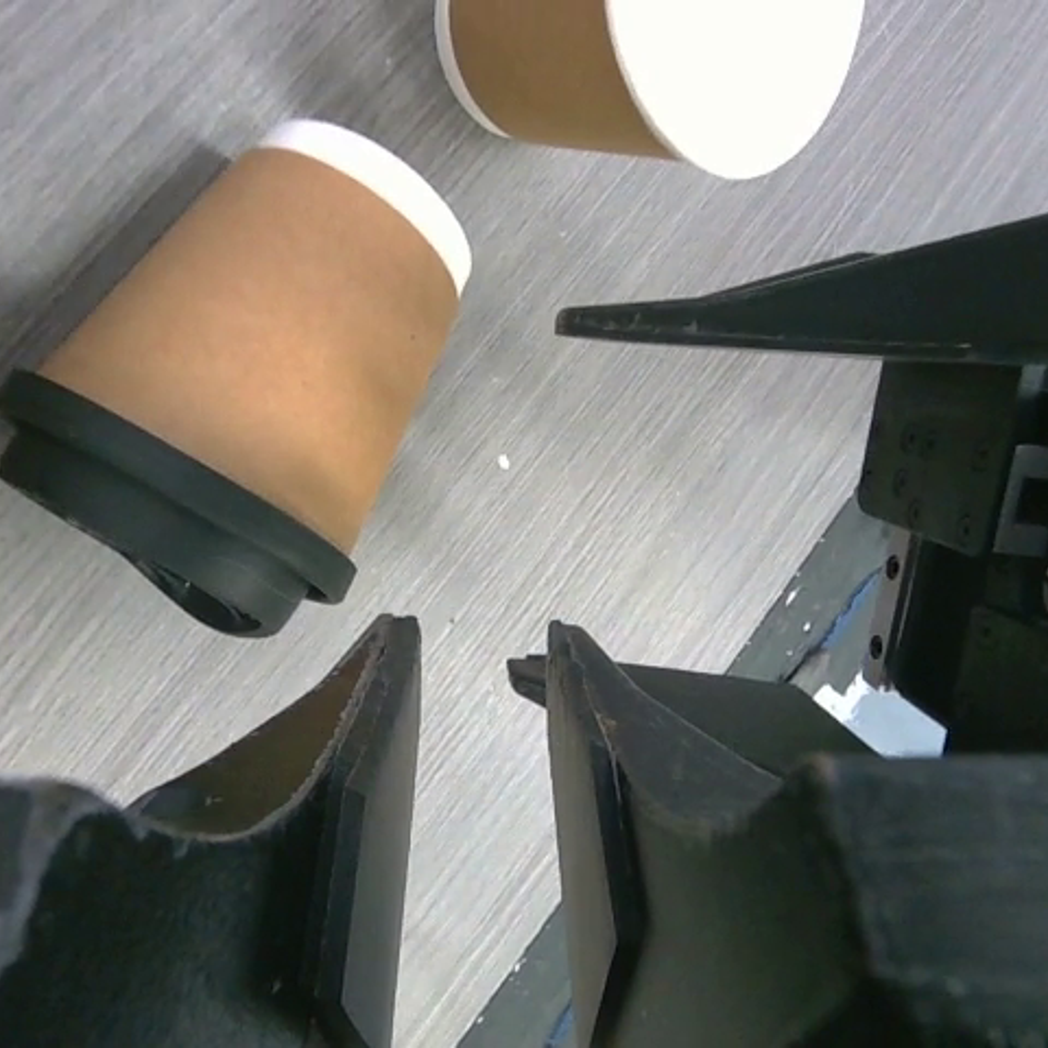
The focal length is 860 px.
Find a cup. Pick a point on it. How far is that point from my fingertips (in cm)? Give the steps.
Where the fingertips would meet: pixel (480, 634), depth ≈ 14.9 cm
Cup: pixel (719, 86), depth ≈ 19.8 cm
Forward = object depth - fingertip depth = 19.8 - 14.9 = 4.9 cm
Right of the fingertips ≈ 5.4 cm
Down from the fingertips ≈ -12.1 cm
Straight-line distance = √(forward² + right² + down²) = √(4.9² + 5.4² + (-12.1)²) = 14.1 cm
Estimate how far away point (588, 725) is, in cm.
9.5
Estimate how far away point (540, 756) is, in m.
0.37
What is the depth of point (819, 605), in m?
0.46
